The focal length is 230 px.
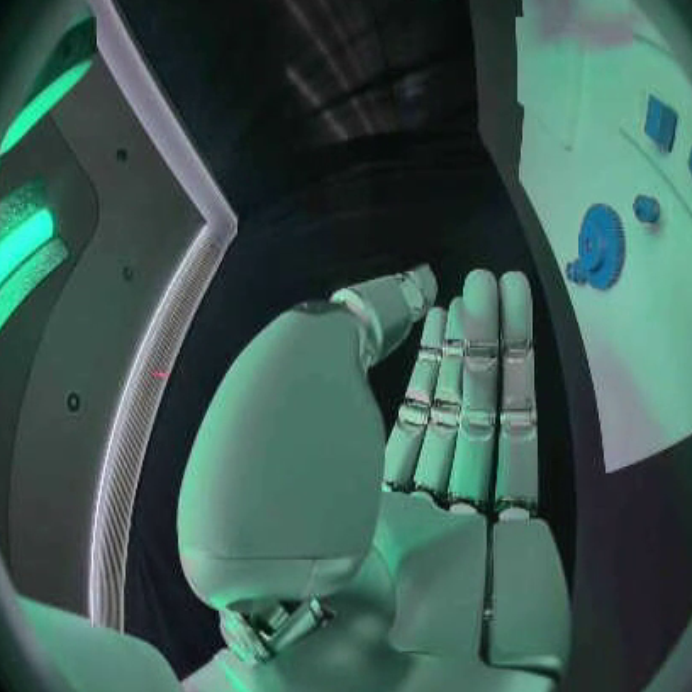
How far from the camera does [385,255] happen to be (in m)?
0.866

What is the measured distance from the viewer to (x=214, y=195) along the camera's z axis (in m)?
1.449

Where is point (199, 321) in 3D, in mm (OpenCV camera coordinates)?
(-870, -121, 1210)

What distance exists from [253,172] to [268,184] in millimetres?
139

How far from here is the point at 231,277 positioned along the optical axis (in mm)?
1281

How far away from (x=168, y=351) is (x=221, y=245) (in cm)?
72.5

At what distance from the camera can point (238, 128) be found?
1.228 metres

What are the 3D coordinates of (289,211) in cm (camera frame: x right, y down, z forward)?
(-37.6, -70.0, 138.2)

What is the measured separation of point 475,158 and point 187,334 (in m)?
1.760

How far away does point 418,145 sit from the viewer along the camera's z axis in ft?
3.724

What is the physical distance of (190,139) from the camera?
1.250m

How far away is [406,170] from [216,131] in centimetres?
135.1

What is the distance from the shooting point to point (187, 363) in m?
1.072

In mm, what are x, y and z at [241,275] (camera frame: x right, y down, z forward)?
(-602, -325, 1233)

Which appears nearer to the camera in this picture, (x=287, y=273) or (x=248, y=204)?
(x=287, y=273)

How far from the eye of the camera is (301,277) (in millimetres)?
1003

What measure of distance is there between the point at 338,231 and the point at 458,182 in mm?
607

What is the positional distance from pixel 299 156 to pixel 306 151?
60mm

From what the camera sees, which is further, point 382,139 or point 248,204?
point 248,204

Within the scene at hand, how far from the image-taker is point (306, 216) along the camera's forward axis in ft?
4.118
